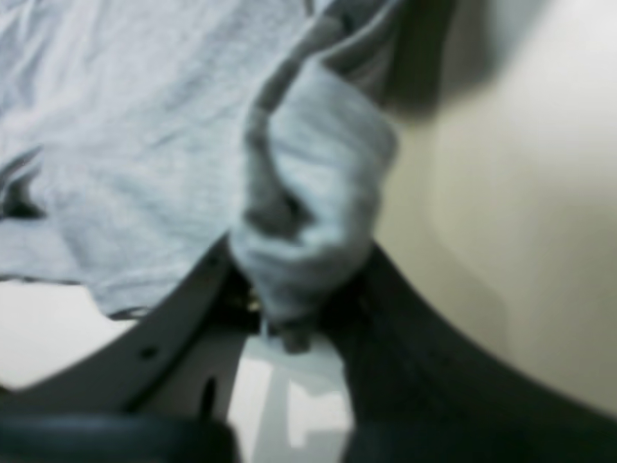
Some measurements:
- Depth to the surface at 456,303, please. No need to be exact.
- roughly 15 centimeters
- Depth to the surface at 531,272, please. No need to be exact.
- roughly 14 centimeters
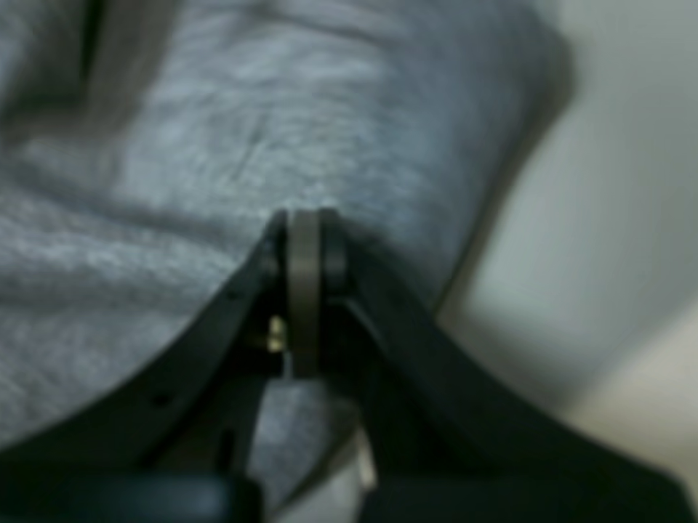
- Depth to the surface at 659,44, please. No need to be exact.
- roughly 12 centimeters
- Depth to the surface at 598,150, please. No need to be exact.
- roughly 12 centimeters
